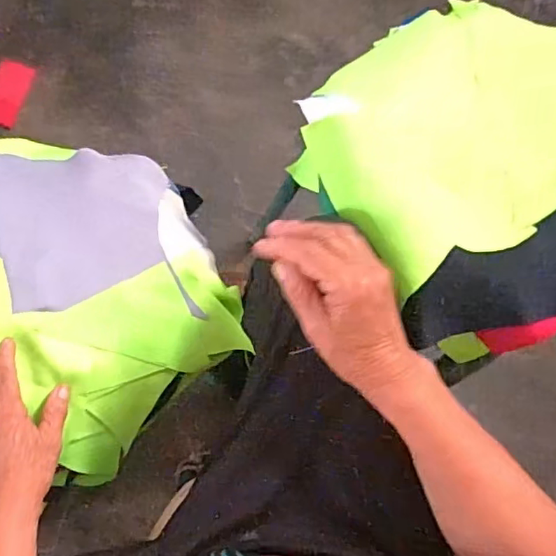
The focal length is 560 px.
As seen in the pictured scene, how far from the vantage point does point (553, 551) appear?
1.183 ft

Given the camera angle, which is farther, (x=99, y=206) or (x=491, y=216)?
(x=99, y=206)

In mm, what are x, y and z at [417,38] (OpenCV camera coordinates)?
(128, -224, 573)

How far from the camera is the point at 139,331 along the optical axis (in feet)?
1.764

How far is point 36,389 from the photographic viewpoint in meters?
0.511

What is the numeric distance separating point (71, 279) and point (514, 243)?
0.415 meters

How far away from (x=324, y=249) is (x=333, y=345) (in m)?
0.068

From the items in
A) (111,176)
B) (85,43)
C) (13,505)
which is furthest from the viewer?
(85,43)

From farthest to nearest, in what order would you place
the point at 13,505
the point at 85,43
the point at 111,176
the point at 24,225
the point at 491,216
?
the point at 85,43 > the point at 111,176 > the point at 24,225 > the point at 491,216 > the point at 13,505

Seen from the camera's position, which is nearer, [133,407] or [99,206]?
[133,407]

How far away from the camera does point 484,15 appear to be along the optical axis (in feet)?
1.947

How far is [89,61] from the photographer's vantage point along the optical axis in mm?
1037

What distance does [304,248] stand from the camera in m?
0.411

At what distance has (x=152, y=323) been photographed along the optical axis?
54.3cm

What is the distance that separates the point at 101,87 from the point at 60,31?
140 mm

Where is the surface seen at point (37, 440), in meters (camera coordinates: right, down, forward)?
(-0.211, 0.142, 0.463)

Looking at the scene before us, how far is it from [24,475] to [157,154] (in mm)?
735

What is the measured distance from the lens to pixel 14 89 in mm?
1010

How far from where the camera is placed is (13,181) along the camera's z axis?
0.578 meters

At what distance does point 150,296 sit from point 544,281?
348 mm

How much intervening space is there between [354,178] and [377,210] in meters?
0.037

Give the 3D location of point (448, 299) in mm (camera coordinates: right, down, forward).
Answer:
(144, 20, 510)

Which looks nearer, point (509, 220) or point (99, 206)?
point (509, 220)
